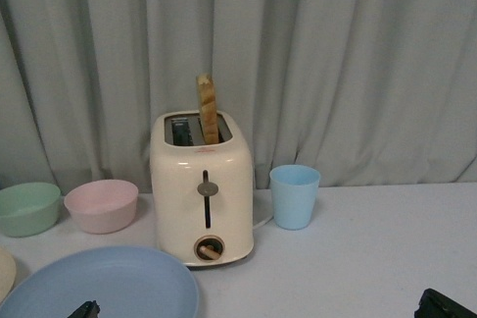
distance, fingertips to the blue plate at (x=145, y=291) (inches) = 16.1
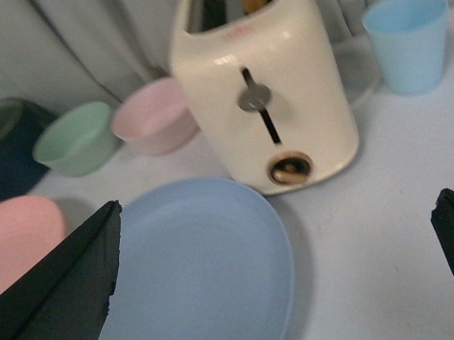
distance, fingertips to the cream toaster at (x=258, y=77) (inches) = 7.3
